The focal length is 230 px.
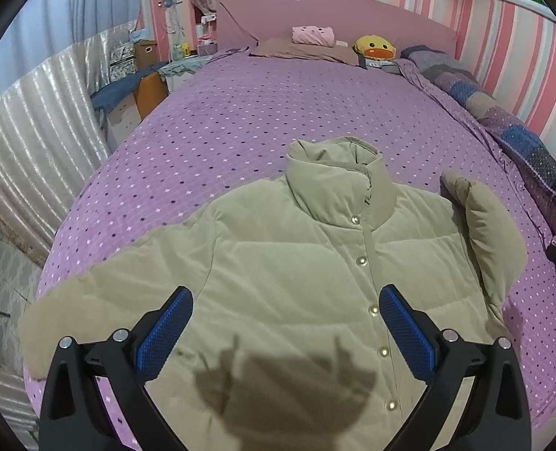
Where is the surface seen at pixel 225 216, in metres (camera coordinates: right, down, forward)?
(-0.083, -0.014, 0.356)

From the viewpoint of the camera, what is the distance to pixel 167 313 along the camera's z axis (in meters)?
0.09

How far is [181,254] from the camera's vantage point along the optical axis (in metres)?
0.32

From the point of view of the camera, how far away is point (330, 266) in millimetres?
314

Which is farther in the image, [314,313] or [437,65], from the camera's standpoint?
[437,65]

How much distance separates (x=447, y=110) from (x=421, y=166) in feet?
2.29

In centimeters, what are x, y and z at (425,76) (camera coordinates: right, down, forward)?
(95.0, -98.3, 101.4)

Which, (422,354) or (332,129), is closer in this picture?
(422,354)

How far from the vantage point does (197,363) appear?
0.20 metres

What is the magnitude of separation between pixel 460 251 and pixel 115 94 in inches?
75.93

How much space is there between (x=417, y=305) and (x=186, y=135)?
66.4 cm

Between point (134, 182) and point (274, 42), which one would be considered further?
point (274, 42)

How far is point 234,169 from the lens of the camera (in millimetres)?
487

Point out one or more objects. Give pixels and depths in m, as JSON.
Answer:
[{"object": "bed", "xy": [248, 119], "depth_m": 0.624}, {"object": "yellow duck plush", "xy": [375, 49], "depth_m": 1.136}, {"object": "beige padded jacket", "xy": [285, 284], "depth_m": 0.292}]

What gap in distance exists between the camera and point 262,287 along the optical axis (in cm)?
28.8

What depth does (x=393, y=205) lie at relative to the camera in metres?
0.38

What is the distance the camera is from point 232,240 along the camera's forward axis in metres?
0.34

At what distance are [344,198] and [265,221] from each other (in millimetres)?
135
